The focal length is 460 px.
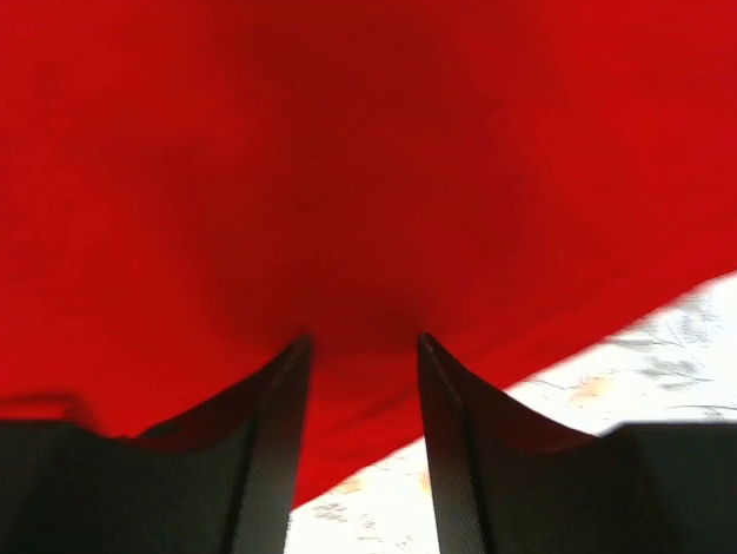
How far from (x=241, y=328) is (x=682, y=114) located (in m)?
0.140

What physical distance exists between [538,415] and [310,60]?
90mm

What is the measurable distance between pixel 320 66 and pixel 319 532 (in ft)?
0.680

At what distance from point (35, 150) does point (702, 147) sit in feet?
0.573

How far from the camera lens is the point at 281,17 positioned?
3.97 inches

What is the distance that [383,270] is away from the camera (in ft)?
0.463

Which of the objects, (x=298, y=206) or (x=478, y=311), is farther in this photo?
(x=478, y=311)

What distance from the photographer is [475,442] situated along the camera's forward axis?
0.228ft

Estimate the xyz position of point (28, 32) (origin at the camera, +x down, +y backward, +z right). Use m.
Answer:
(-0.052, -0.098, -0.072)

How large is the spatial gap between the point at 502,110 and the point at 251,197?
6.9cm

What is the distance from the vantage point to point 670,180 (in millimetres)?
133

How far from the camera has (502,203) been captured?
13.3 centimetres

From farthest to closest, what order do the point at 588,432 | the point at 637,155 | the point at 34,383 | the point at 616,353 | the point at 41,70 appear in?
1. the point at 588,432
2. the point at 616,353
3. the point at 34,383
4. the point at 637,155
5. the point at 41,70

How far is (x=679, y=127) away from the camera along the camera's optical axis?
0.125m

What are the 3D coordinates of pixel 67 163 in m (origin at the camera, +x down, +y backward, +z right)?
(-0.028, -0.113, -0.074)

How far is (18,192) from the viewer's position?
11.6cm

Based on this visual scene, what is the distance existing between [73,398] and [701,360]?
23.1 cm

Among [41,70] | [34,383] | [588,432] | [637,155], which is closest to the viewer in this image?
[41,70]

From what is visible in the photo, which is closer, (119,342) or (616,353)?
(119,342)

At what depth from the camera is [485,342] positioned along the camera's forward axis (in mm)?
161

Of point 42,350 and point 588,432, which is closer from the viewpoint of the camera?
point 42,350

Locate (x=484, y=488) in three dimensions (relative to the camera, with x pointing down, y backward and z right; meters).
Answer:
(0.028, -0.060, 0.015)

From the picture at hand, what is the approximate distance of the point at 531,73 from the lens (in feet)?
0.372
